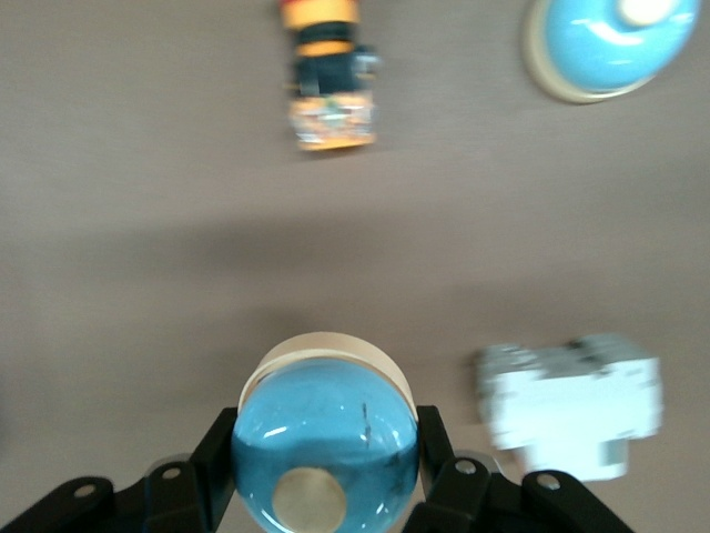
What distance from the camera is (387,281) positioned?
0.237m

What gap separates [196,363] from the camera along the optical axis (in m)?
0.253

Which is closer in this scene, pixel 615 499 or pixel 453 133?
pixel 453 133

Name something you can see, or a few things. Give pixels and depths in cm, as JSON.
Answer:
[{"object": "white block", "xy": [571, 405], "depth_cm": 21.1}, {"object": "bell", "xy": [325, 440], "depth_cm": 11.8}]

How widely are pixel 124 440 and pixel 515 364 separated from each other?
24.0 centimetres

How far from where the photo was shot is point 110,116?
0.223m

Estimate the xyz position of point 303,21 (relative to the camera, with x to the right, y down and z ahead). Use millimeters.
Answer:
(-23, -105, 181)

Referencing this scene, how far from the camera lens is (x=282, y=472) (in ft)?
0.388

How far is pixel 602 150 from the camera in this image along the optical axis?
0.217 meters

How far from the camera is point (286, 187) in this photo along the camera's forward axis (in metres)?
0.227

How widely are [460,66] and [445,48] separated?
1.1cm

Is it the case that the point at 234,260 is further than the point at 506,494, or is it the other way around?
the point at 234,260

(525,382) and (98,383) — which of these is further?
(98,383)

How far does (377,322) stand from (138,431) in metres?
0.166

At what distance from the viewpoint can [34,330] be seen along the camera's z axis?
0.830 ft

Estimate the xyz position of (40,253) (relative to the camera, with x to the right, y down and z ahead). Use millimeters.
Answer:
(-180, -8, 242)

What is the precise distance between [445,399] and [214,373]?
137 mm

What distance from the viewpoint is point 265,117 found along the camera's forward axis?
0.219m
